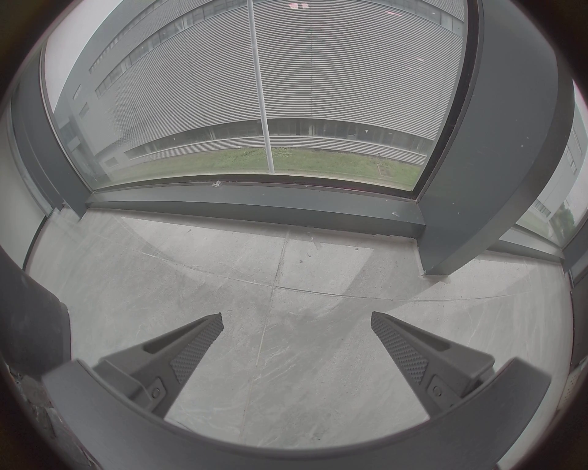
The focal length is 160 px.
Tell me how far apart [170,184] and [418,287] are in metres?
0.62

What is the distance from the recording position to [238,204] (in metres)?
0.29

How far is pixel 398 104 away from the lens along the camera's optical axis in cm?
17.4

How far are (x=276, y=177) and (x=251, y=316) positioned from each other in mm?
265

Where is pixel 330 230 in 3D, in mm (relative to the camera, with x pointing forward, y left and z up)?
(302, -72, 11)

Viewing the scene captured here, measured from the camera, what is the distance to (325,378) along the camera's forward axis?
16.6cm

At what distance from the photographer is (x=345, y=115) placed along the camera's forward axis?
211 mm

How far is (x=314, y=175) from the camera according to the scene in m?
0.31

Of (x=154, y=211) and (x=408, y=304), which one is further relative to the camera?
(x=154, y=211)

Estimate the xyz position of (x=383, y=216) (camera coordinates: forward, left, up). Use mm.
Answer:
(261, -161, 36)

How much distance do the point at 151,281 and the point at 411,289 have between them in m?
0.48

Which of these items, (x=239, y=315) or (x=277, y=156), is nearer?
(x=239, y=315)

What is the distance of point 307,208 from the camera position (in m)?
0.28

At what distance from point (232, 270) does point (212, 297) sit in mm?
57

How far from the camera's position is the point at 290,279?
25.1 centimetres

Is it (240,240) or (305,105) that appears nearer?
(305,105)

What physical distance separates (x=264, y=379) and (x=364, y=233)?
292 millimetres

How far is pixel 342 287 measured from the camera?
0.786ft

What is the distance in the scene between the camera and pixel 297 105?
8.38 inches

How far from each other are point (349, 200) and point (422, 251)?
0.17 m

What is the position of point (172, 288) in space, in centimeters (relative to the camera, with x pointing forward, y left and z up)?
(24.1, 21.9, -9.5)
